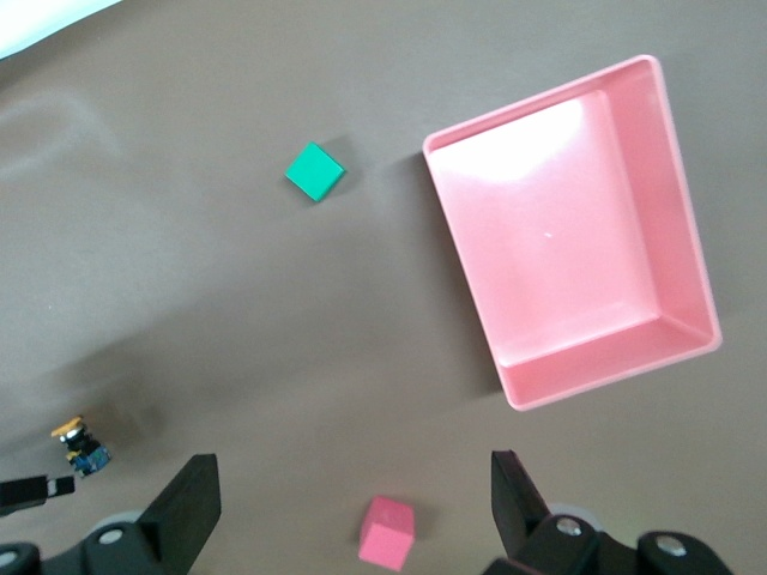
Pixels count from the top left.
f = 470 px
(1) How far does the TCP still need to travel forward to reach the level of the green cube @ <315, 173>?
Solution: I'd say 38.2 cm.
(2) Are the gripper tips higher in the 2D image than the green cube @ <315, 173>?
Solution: No.
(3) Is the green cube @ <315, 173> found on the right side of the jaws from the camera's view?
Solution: no
